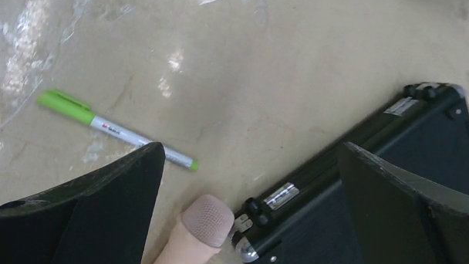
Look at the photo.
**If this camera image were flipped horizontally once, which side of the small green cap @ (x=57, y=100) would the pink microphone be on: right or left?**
left

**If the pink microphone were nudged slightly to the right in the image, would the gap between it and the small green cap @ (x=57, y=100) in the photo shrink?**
no

